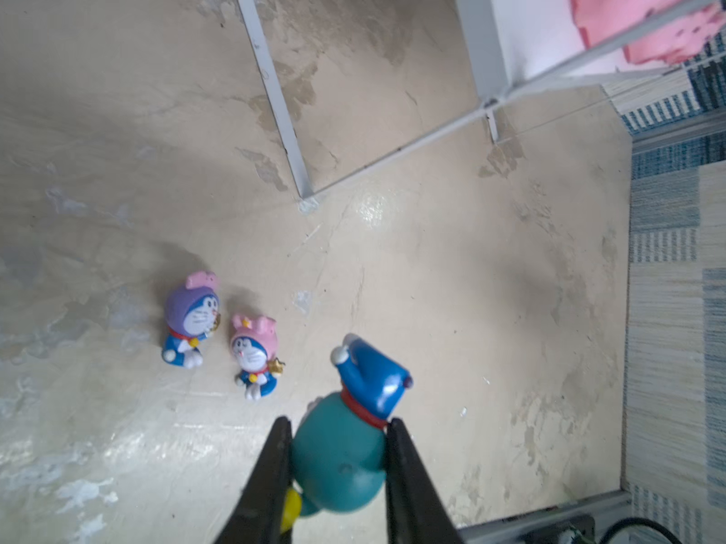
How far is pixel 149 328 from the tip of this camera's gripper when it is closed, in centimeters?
14.6

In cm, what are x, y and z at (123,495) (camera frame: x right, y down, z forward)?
(-13.4, 11.7, 16.7)

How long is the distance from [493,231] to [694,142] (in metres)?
0.684

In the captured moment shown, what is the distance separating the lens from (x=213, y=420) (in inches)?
7.68

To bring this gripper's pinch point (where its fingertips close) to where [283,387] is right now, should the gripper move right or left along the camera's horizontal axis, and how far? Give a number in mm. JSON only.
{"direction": "left", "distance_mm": 54}

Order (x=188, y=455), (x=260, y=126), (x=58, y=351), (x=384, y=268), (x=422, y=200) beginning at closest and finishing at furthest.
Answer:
(x=58, y=351) < (x=188, y=455) < (x=260, y=126) < (x=384, y=268) < (x=422, y=200)

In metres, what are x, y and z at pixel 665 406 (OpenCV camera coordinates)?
(0.597, 0.247, 0.641)

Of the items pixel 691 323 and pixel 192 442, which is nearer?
pixel 192 442

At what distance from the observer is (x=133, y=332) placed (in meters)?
0.171

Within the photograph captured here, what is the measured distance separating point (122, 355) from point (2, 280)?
0.205ft

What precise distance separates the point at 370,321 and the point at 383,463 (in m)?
0.185

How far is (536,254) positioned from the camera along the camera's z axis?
1.477 ft

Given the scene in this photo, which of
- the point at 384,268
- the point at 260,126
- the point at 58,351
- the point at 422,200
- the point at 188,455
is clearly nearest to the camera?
the point at 58,351

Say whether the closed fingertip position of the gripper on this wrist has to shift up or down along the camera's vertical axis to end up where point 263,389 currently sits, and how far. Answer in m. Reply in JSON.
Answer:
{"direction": "down", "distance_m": 0.023}

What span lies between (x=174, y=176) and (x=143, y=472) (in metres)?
0.164

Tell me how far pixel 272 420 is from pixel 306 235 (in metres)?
0.129

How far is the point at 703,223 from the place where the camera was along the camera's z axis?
65.9 cm

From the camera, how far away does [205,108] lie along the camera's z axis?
19.5cm

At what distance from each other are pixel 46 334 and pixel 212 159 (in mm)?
127

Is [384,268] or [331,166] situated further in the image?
[384,268]

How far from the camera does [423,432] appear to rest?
1.007ft

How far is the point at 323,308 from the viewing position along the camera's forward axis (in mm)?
243

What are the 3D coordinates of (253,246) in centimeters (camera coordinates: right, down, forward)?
(-7.8, -1.7, 21.2)

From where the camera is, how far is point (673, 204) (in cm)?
70.3

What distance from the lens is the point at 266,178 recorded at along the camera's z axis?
218 mm

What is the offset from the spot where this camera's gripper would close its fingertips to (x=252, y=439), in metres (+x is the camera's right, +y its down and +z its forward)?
(-0.071, 0.060, 0.114)

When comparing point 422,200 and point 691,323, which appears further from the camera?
point 691,323
